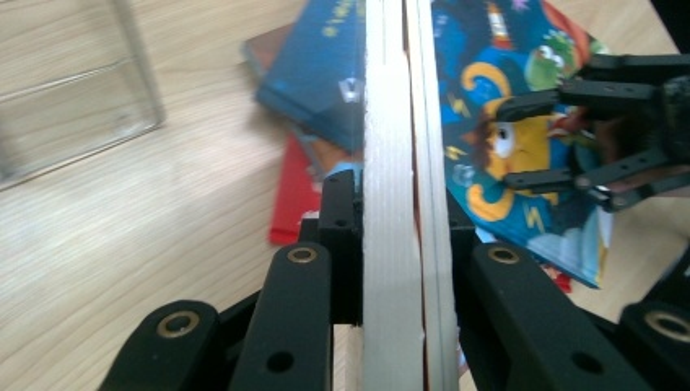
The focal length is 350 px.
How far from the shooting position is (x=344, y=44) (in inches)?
9.20

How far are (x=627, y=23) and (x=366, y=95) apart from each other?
1.535ft

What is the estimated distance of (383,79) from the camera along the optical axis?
8.9 cm

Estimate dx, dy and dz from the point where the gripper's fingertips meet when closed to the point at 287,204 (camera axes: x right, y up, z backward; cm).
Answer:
(-4.6, 0.1, -10.9)

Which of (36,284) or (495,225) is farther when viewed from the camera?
(495,225)

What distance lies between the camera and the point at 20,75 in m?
0.196

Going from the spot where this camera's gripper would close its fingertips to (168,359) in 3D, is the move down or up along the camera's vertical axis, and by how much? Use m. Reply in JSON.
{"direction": "down", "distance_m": 0.017}

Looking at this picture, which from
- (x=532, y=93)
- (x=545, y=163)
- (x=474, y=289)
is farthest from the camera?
(x=545, y=163)

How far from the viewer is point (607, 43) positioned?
1.232 feet

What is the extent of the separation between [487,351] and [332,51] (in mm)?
207

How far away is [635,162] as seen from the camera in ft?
0.710

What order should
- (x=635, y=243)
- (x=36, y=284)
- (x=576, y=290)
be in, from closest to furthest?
(x=36, y=284) → (x=576, y=290) → (x=635, y=243)

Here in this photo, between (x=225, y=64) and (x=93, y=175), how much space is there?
106 millimetres

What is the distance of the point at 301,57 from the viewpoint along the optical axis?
0.730 ft

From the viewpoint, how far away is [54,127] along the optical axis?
0.646 feet

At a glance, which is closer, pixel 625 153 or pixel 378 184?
pixel 378 184

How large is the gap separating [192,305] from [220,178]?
0.169 m

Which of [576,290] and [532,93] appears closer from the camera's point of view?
[532,93]

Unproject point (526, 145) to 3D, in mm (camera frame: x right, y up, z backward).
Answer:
(141, 38, -270)

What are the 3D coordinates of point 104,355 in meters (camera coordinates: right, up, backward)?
(-0.127, -0.086, -0.186)

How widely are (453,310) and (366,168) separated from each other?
3.6 centimetres

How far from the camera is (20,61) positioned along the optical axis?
0.198 metres

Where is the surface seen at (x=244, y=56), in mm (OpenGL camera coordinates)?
(-68, 95, -241)

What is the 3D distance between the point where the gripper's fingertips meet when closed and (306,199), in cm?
11.8

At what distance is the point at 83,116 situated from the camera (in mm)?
203

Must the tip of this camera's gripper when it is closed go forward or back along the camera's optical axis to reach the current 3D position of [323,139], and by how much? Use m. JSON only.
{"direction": "forward", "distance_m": 0.113}

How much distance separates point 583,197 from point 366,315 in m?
0.283
